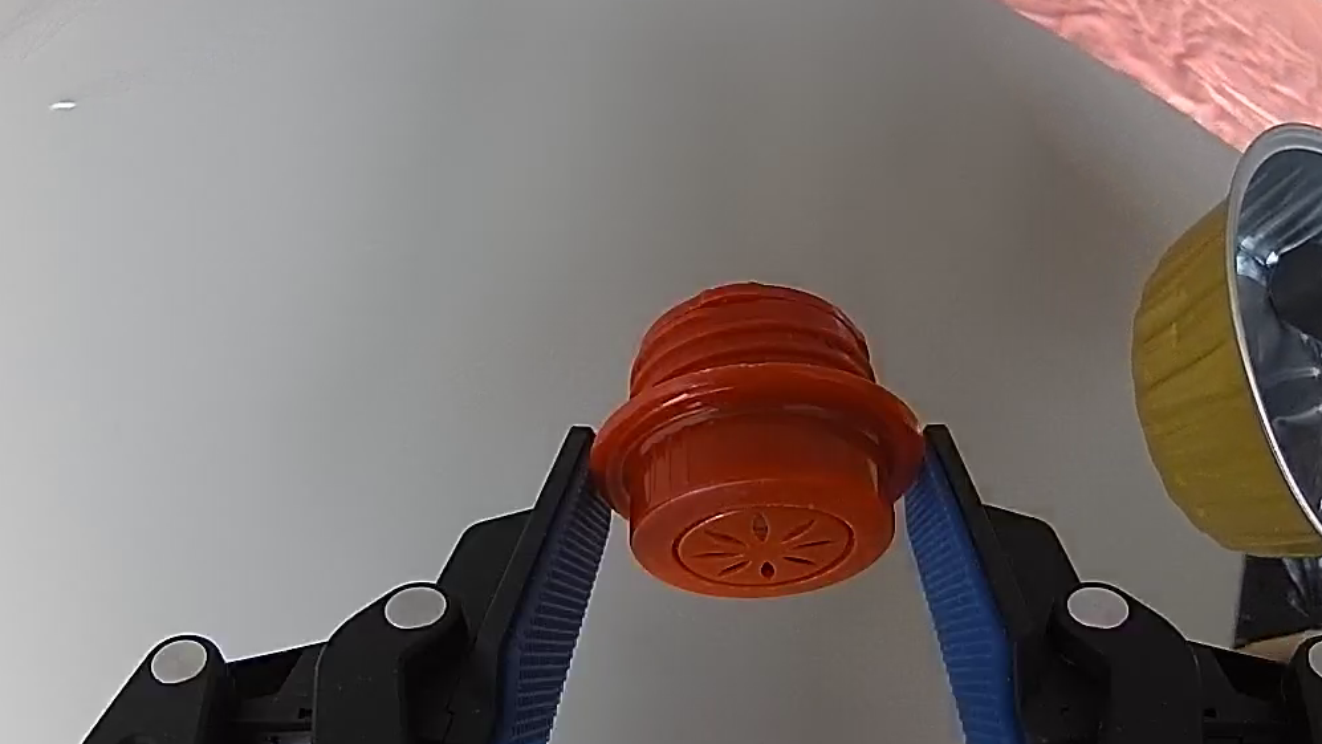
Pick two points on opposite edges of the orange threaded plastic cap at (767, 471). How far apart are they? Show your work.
True span ~ 4.4 cm
Endpoints: (683, 303), (824, 585)
Span in pixels = sqrt((824 - 683)**2 + (585 - 303)**2) = 315 px
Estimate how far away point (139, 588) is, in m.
0.145
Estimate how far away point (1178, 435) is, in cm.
12.3
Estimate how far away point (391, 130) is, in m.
0.233
